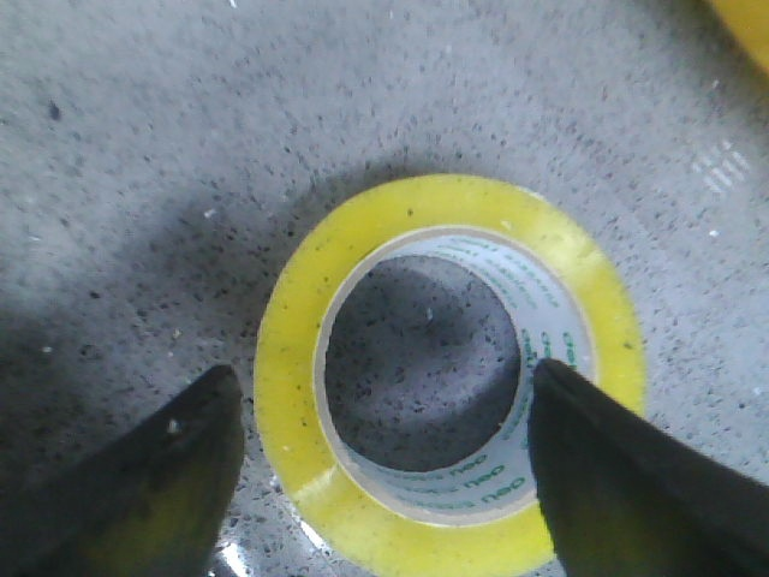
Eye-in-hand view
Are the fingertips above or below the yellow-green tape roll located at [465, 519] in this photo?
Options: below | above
above
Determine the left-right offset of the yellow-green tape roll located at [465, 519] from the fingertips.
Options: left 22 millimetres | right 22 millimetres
right 22 millimetres
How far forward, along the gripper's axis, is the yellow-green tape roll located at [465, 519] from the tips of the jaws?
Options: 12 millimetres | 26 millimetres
26 millimetres
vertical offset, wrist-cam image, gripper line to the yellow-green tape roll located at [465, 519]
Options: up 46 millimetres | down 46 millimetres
down 46 millimetres
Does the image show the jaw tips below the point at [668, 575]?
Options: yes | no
no
